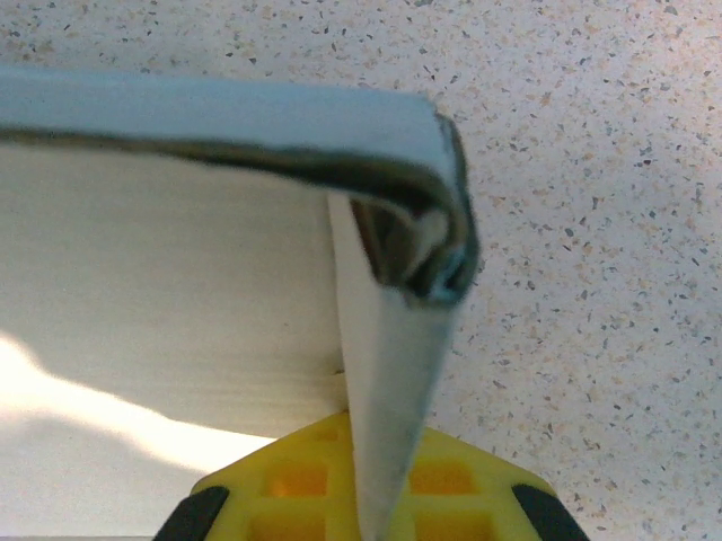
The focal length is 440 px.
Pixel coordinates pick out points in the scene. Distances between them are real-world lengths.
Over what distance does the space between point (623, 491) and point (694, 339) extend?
0.188ft

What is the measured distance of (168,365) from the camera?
5.03 inches

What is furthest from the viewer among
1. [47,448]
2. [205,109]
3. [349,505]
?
[205,109]

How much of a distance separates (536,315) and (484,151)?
6.0 cm

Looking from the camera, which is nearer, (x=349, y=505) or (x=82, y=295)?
(x=349, y=505)

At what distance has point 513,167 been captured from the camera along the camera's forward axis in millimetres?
157

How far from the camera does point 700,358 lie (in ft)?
0.489

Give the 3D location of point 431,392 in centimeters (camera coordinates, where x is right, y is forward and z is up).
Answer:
(2.1, 13.7, -3.7)

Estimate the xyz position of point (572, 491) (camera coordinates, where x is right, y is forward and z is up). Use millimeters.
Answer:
(66, 137, -68)

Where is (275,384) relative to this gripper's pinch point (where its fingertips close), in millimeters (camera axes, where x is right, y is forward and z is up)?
(-27, 36, 2)

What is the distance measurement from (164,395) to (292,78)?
114 millimetres

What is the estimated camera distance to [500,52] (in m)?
0.166

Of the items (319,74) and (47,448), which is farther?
(319,74)

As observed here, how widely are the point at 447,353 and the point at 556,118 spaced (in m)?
0.096

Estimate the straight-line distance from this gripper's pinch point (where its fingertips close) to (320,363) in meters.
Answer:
0.040

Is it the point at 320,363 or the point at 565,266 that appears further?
the point at 565,266

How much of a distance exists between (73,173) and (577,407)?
0.568ft

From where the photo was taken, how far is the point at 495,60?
0.540ft

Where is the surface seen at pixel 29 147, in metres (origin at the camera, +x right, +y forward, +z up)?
(-0.101, 0.132, 0.039)

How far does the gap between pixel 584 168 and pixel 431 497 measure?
0.140 m

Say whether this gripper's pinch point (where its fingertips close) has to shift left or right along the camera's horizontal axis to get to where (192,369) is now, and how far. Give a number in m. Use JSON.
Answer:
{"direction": "left", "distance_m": 0.051}

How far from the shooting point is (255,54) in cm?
15.7

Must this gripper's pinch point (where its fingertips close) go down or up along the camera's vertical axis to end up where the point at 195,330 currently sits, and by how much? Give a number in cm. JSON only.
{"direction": "up", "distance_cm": 1.8}

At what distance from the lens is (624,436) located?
0.142m

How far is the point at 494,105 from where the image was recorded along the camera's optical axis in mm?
161

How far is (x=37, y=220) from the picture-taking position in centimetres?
12.8

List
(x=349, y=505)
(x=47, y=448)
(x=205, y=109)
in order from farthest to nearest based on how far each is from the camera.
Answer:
(x=205, y=109)
(x=47, y=448)
(x=349, y=505)
